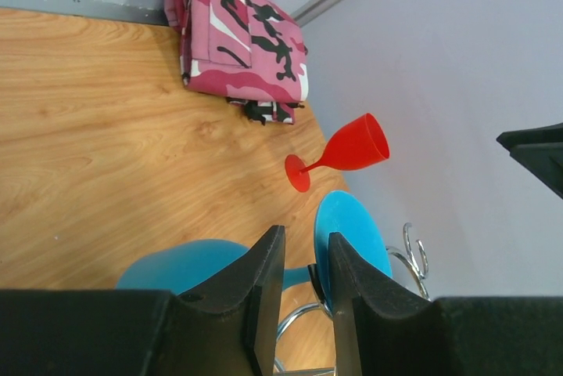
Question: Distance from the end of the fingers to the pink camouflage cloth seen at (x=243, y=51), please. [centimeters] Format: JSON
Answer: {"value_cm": 41.2}

